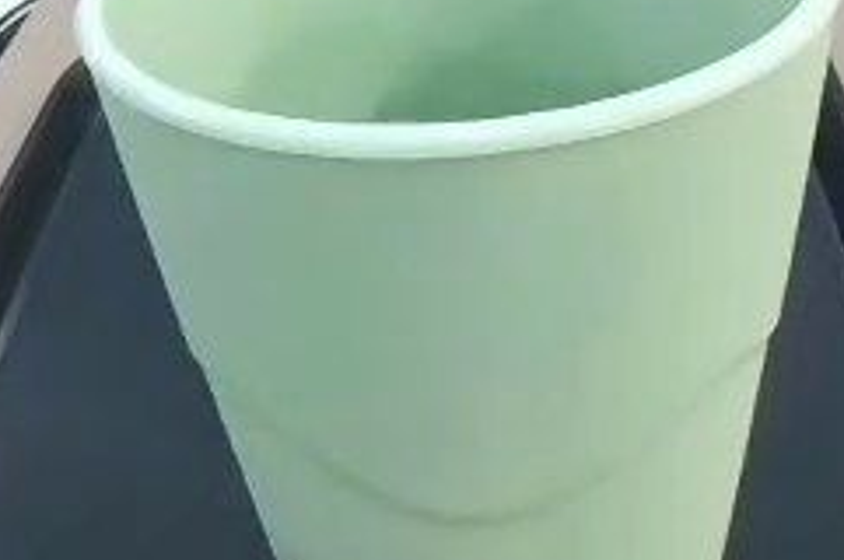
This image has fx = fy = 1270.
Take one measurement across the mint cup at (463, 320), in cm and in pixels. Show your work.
Real size ≈ 6.9 cm
Edge pixels: (158, 263), (757, 376)
Apparent size = √((757 - 158)² + (376 - 263)²) = 610 px
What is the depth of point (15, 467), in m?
0.30
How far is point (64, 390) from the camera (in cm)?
32.3
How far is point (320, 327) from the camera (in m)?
0.12
